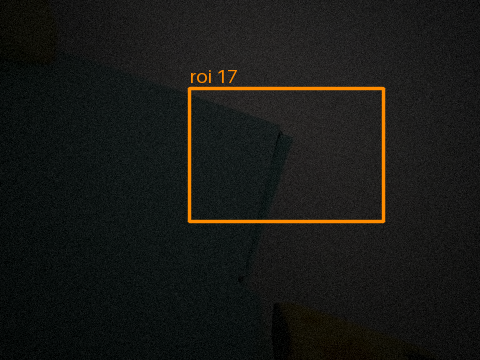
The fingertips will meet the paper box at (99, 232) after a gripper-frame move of 0.04 meters left, 0.02 meters up and 0.02 meters forward.
